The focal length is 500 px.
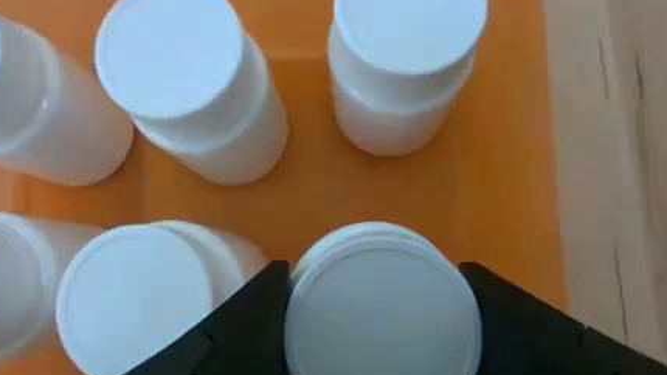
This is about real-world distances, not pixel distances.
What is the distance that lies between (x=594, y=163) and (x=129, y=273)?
0.166 m

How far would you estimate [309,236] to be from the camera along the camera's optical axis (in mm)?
186

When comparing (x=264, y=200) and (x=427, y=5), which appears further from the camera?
(x=264, y=200)

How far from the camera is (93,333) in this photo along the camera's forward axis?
0.356ft

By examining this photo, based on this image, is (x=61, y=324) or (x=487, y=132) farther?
(x=487, y=132)

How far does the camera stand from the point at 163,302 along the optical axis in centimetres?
10.9

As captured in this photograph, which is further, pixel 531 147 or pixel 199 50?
pixel 531 147

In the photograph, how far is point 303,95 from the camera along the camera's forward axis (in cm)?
19.1

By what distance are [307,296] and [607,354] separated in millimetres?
51

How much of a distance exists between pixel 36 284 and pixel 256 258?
0.066 m

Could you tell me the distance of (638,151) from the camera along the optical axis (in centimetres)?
19.0

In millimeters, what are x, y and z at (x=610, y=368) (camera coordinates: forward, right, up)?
(62, 35, -23)

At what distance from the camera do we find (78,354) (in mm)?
108

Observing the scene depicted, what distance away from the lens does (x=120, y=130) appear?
0.583 ft

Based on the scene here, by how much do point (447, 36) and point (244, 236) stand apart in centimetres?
10.6

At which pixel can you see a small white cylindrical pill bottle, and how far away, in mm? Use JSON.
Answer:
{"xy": [380, 324], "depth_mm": 96}

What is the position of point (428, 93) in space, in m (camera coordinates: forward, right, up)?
(0.130, 0.025, 0.024)

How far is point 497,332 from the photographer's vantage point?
0.083m
